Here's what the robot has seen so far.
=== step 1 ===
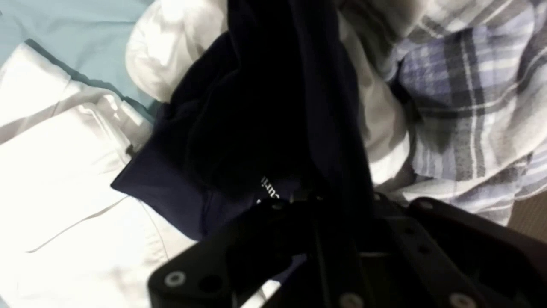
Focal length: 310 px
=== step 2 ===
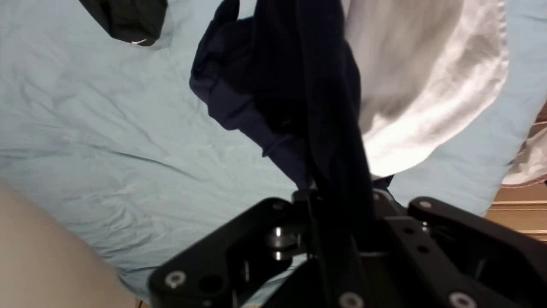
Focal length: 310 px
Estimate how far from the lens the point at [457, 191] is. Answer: around 0.761 m
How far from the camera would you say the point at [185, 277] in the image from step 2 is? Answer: around 0.085 m
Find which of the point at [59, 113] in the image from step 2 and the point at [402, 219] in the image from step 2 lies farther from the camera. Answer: the point at [59, 113] in the image from step 2
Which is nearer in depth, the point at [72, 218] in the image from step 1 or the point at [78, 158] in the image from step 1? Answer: the point at [78, 158] in the image from step 1
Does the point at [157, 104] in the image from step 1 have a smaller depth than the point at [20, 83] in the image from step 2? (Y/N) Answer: Y
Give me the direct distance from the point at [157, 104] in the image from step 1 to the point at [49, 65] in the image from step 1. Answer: around 0.085 m
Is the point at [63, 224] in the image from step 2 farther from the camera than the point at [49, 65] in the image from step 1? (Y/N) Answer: Y
